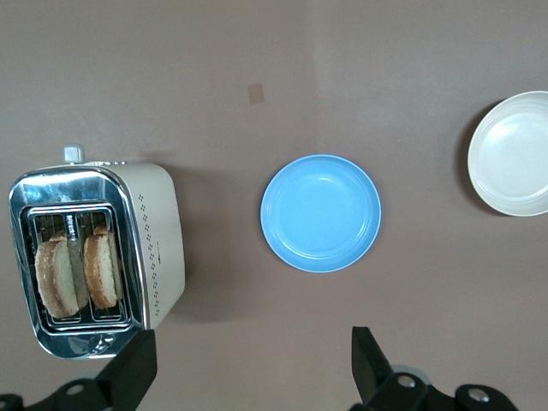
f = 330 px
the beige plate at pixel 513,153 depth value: 54cm
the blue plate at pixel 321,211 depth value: 57cm
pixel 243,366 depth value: 63cm
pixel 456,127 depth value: 55cm
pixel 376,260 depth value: 59cm
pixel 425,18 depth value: 52cm
